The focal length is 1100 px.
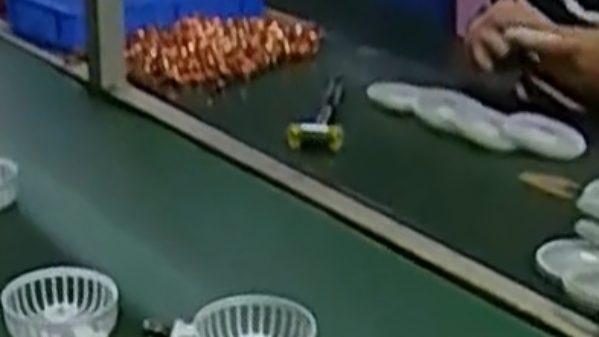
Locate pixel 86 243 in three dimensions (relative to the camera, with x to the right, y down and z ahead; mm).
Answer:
(-230, 80, 1173)

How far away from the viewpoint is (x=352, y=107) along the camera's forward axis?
1.481 metres

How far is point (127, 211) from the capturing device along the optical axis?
3.919 ft

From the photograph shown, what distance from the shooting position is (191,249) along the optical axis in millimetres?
1207

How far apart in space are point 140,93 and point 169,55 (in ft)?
0.259

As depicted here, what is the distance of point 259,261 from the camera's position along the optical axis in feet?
4.008

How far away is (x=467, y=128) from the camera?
1369 millimetres

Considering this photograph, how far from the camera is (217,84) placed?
1563 mm

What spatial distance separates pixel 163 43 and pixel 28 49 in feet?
1.260

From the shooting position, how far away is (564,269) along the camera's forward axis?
3.186 feet

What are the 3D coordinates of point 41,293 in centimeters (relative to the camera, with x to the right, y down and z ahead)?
(-21.5, 10.4, 90.0)

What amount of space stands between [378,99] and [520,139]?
190mm

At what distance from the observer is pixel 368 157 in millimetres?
1426

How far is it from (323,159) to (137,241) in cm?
27.0

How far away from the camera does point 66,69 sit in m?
1.787

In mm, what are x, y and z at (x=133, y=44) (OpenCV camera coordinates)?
(-247, -183, 1640)

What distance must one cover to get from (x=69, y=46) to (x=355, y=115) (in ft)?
2.090

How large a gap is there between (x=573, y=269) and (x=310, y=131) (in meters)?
0.426
